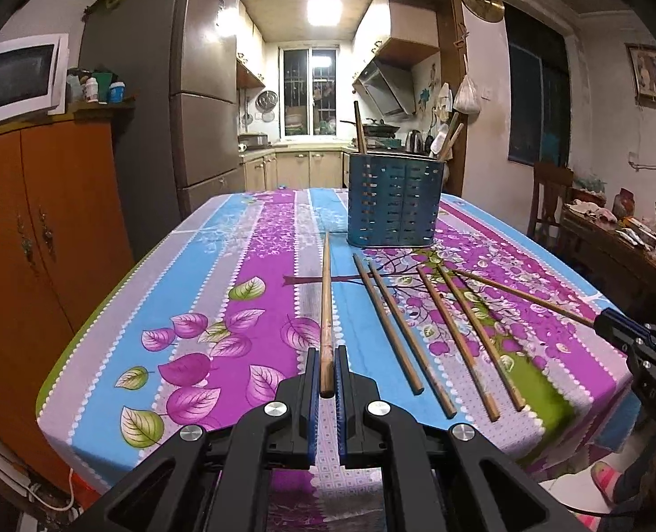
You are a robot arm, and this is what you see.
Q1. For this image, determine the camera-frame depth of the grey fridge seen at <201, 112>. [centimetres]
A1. 86.6 cm

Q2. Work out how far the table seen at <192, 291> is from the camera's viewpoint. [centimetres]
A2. 31.2 cm

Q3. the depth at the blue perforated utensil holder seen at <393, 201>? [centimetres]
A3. 39.2 cm

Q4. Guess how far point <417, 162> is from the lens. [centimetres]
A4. 36.7 cm

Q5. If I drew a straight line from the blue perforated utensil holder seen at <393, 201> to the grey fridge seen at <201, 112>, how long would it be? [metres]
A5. 0.906 m

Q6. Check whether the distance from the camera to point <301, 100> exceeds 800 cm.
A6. No

